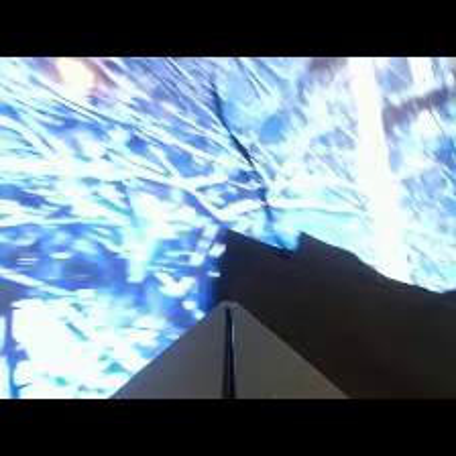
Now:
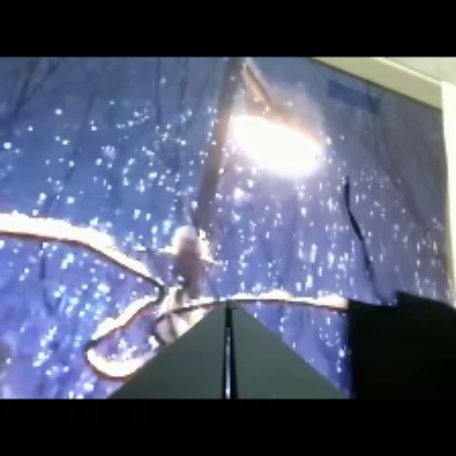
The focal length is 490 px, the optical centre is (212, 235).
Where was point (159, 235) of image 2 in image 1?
out of view
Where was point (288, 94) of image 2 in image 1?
out of view
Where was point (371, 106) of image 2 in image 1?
out of view
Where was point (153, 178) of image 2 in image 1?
out of view
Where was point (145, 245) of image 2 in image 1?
out of view
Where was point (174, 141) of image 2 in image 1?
out of view
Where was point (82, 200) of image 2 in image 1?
out of view
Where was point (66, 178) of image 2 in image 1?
out of view
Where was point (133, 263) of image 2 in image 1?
out of view
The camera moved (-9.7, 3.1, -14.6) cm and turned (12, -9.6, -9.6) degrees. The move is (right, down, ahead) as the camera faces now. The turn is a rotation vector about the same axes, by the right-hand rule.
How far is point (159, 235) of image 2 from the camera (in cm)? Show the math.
In image 1: out of view, so can't triangulate
Depth ≈ 56.9 cm
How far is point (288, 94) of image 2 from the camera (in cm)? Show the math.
In image 1: out of view, so can't triangulate
Depth ≈ 75.3 cm
